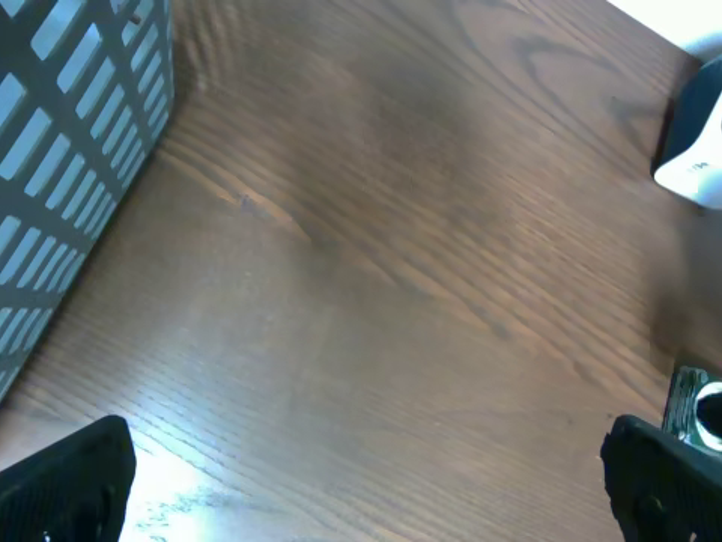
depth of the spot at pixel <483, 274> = 40.3cm
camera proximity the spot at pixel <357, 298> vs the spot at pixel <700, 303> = The spot at pixel <357, 298>
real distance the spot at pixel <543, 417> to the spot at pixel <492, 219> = 16.9cm
